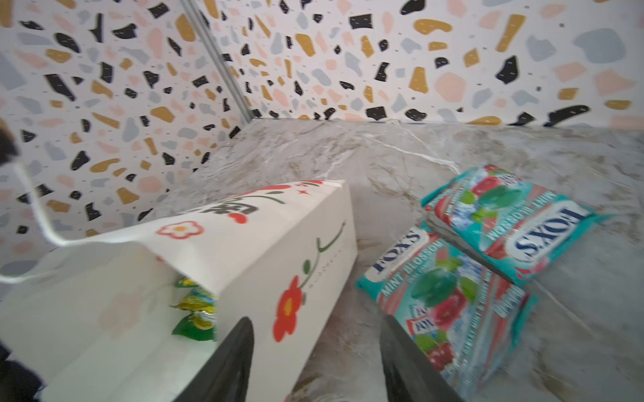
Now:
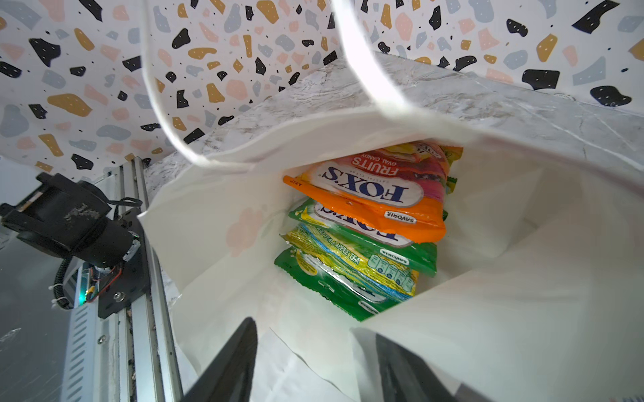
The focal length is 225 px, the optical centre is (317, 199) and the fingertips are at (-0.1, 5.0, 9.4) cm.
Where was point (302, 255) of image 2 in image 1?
[199, 316]
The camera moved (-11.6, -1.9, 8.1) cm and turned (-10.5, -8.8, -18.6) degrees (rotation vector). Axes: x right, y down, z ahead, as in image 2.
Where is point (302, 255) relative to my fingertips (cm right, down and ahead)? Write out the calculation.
Same point in image 1: (199, 316)
Lens distortion: small
Without the rotation = (199, 316) rotated by (10.5, 8.8, 18.6) degrees = (224, 230)
Parallax in x = 224 − 302 = -78 px
Pixels from centre = 224 − 317 = -93 px
Depth = (focal length × move right − pixels from centre × move ahead) ÷ parallax = (225 × (-11.6) − (-93) × 8.1) ÷ (-78) = (-2610 − (-753.3)) ÷ (-78) = -1856.7 ÷ (-78) = 23.8 cm
Right of the camera ≈ -1.6 cm
Down from the camera ≈ 5.5 cm
Offset = (right, down, depth) − fingertips = (-1.6, 5.5, 23.8) − (-0.1, 5.0, 9.4) = (-1.5, 0.5, 14.4) cm
If I closed now, would that point be between the fingertips? no
